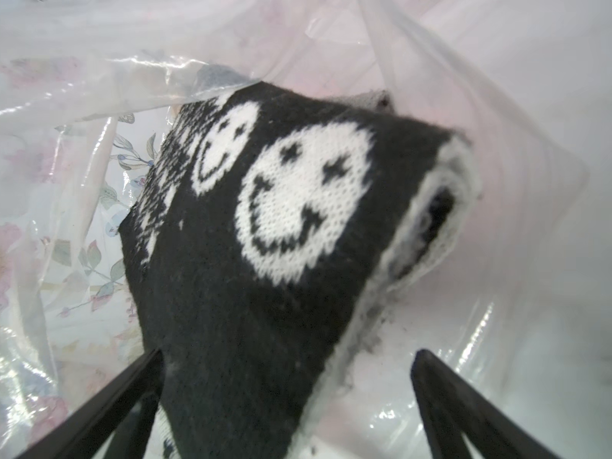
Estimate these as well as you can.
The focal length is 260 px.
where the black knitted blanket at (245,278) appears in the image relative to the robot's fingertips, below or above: above
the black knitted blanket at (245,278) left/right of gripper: left
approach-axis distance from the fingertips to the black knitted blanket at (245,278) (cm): 2.3
